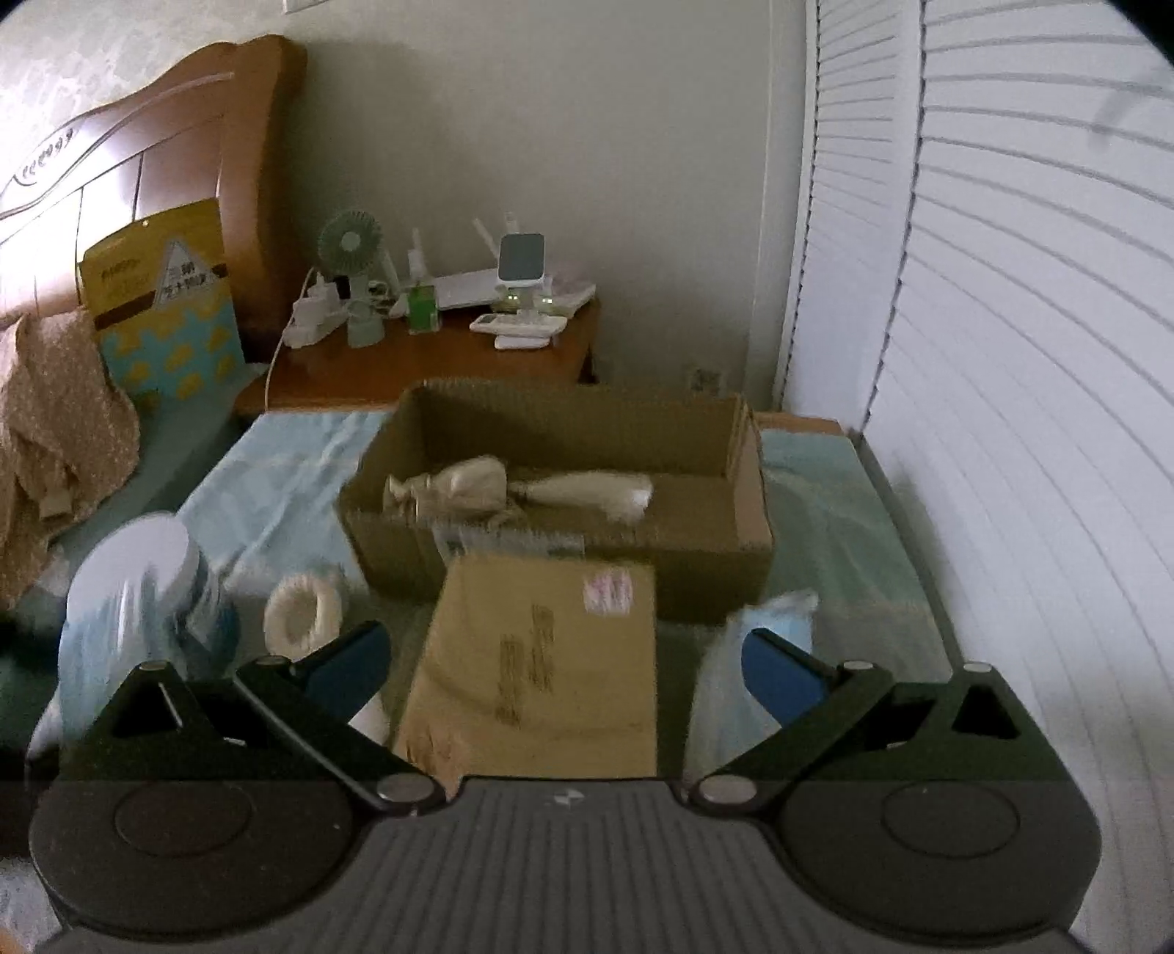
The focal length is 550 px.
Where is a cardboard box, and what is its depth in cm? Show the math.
Pixel: (536, 674)
Opposite edges: (415, 672), (655, 672)
Apparent size = 655 - 415 = 240 px
Real size: about 9.2 cm
Depth = focal length * real size / apparent size = 550 * 9.2 / 240 = 21.1 cm
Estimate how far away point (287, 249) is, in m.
0.779
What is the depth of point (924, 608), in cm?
27.5
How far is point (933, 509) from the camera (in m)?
0.313
